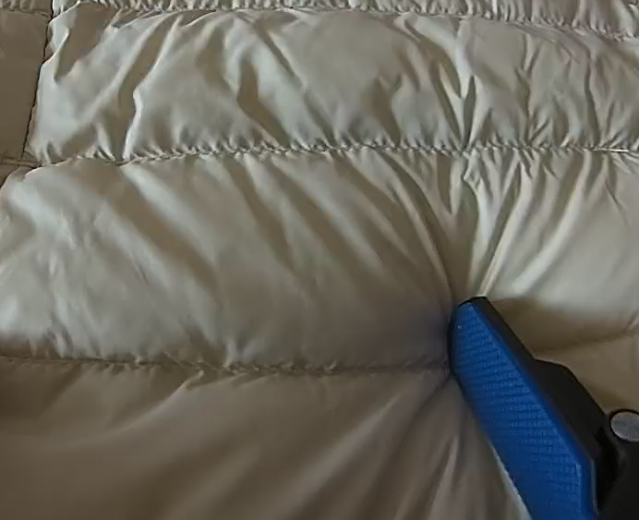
How far off is pixel x=268, y=229 from whoever took this picture? Report lengths in centimetres.
10.2 cm
please estimate depth for pixel x=579, y=344
Report lengths in centimetres.
10.0 cm
what's the real distance pixel x=390, y=227 to pixel x=120, y=425
Report lengths in centimetres.
5.8 cm
depth of pixel x=432, y=364
Report lengths in centimetres.
9.8 cm
